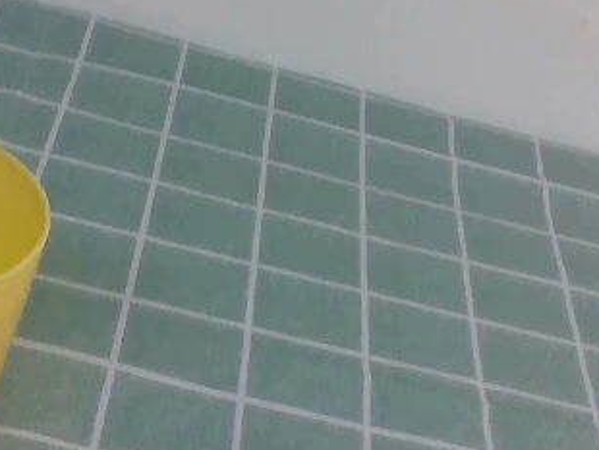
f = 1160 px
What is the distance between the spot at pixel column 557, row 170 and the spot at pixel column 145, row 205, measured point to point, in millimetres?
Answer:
Approx. 221 mm
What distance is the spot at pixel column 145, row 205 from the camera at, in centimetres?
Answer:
Approx. 46.2 cm
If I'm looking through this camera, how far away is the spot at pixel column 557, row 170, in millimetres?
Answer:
Approx. 579 mm
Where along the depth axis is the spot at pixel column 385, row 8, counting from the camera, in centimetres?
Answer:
Approx. 55.9 cm
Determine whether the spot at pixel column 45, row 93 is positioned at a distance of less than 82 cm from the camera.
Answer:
Yes
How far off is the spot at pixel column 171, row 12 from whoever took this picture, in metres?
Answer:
Approx. 0.563 m
